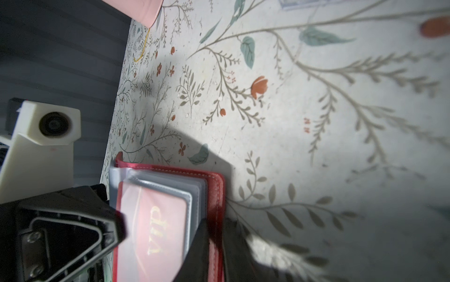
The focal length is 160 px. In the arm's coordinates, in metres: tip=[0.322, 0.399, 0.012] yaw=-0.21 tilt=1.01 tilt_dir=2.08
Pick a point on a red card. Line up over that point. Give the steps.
Red card: at (155, 227)
Going straight down, the gripper lands at: (219, 228)
Offset right in the picture ≈ -0.035 m
Offset up in the picture ≈ -0.001 m
Picture right, in the arm's axes = (cos(yaw), sin(yaw)) = (cos(-0.21), sin(-0.21)) = (0.978, -0.208)
Picture up, in the arm's axes = (-sin(yaw), cos(yaw)) = (0.208, 0.978)
Move = offset right × picture right + offset up × picture up = -0.035 × (0.978, -0.208) + (-0.001) × (0.208, 0.978) = (-0.034, 0.006) m
New position = tip + move = (0.322, 0.399) + (-0.034, 0.006) = (0.288, 0.405) m
Distance to move = √((-0.034)² + 0.006²) = 0.035 m
Lined up already (within 0.02 m)? 0.035 ≥ 0.02, so no
